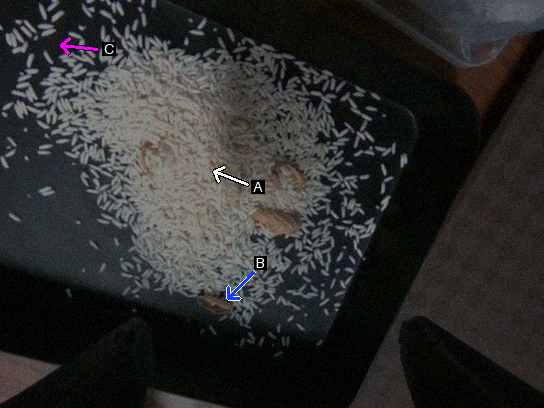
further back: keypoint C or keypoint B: Keypoint B.
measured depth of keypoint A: 7.7 inches.
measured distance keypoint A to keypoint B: 2.9 inches.
